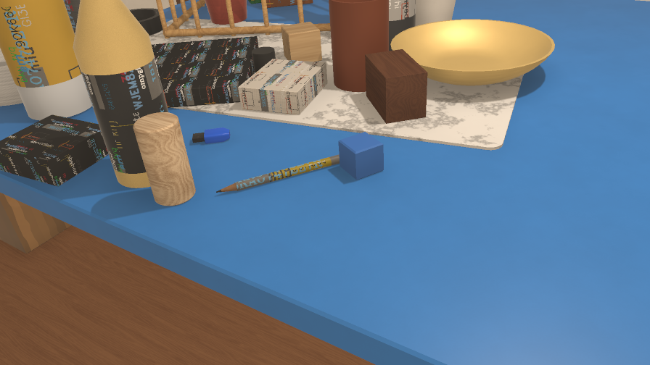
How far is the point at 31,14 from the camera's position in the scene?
1.763ft

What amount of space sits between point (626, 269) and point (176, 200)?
333 mm

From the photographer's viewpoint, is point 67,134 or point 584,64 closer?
point 67,134

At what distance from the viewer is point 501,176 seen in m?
0.442

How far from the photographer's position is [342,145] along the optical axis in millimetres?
452

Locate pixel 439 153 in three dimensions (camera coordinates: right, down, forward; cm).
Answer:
(10.4, -2.6, 47.9)

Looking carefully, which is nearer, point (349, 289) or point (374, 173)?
point (349, 289)

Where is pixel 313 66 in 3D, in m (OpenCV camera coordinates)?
(-0.013, -0.134, 0.605)

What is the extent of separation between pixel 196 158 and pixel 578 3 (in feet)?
2.232

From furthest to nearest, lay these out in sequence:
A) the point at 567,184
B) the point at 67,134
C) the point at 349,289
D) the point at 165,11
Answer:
1. the point at 165,11
2. the point at 67,134
3. the point at 567,184
4. the point at 349,289

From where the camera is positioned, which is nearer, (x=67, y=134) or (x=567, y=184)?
(x=567, y=184)

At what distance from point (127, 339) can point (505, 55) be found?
4.203 feet

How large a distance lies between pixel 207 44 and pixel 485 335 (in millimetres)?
559

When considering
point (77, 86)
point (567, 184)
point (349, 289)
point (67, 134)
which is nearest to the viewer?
point (349, 289)

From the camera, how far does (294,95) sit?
55.0cm

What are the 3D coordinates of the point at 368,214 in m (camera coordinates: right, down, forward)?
(0.034, 0.025, 0.410)

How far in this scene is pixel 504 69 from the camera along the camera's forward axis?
1.758 feet

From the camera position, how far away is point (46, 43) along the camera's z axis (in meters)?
0.556

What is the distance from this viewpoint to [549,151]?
0.469 meters

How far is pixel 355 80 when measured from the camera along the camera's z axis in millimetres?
595

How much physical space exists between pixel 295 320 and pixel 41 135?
0.328 metres

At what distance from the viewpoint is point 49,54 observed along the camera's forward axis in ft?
1.844
